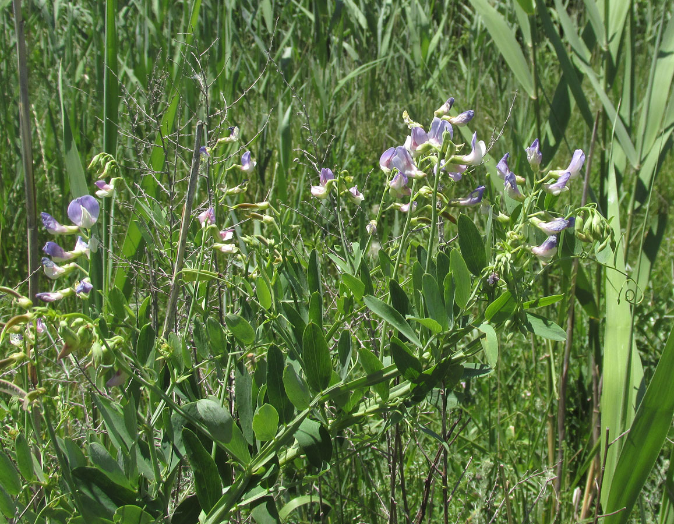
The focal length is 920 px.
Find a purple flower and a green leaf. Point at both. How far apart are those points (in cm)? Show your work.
Purple flower: at (553, 224), depth ≈ 42.8 cm
Green leaf: at (203, 471), depth ≈ 42.8 cm
Offset in the image plane ≈ 19.9 cm
Depth offset = 42.8 - 42.8 = 0.0 cm
Distance = √(offset in the image plane² + depth offset²) = √(19.9² + 0.0²) = 19.9 cm
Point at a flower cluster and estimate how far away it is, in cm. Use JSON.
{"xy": [81, 247], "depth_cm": 45.7}
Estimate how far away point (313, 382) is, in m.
0.435
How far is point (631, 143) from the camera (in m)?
0.633
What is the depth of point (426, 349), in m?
0.448
